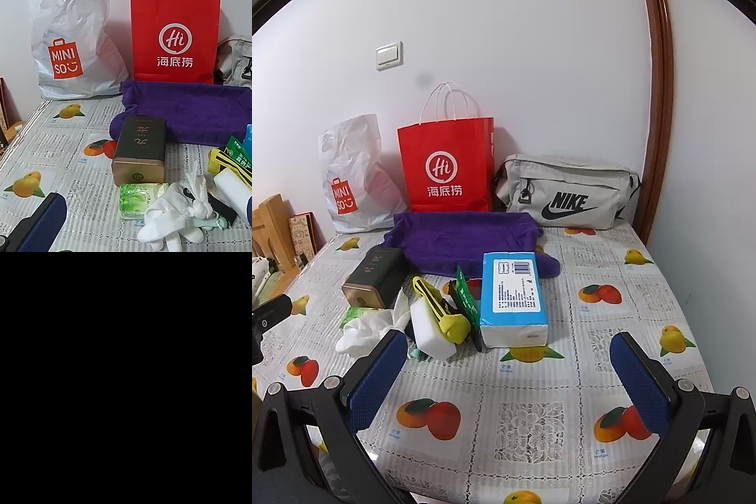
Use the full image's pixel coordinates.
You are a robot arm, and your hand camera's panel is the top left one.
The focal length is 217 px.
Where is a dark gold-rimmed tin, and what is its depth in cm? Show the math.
Pixel: (139, 149)
Opposite edges: (115, 151), (165, 152)
Size in pixels = √((165 - 115)² + (152 - 151)²) = 50 px
Physical size ≈ 7.8 cm
Distance from the camera = focal length · physical size / size in pixels = 217 · 7.8 / 50 = 33.9 cm
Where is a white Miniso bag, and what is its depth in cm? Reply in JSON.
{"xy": [72, 39], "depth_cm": 44.0}
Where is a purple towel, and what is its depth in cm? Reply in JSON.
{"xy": [188, 109], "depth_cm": 53.4}
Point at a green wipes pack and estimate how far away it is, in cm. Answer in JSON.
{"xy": [137, 199], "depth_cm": 30.5}
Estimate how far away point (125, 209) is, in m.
0.291
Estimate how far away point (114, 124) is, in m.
0.427
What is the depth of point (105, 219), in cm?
29.8
